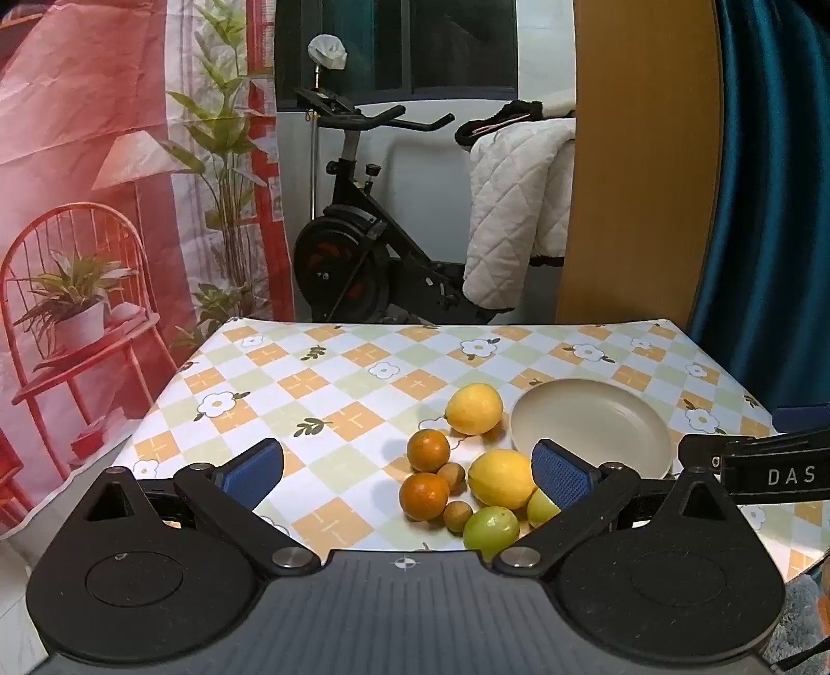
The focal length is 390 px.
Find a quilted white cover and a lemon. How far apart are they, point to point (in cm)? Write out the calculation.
Quilted white cover: pixel (523, 165), depth ≈ 82.2 cm
Lemon: pixel (473, 408), depth ≈ 40.4 cm
Offset in the image plane ≈ 54.5 cm
Depth offset = 82.2 - 40.4 = 41.8 cm
Distance = √(offset in the image plane² + depth offset²) = √(54.5² + 41.8²) = 68.7 cm
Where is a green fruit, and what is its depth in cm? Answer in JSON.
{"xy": [491, 530], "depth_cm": 27.2}
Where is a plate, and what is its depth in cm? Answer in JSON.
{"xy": [595, 420], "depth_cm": 42.5}
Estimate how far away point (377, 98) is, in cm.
144.1
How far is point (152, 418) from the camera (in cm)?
43.7
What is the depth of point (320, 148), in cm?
154.9
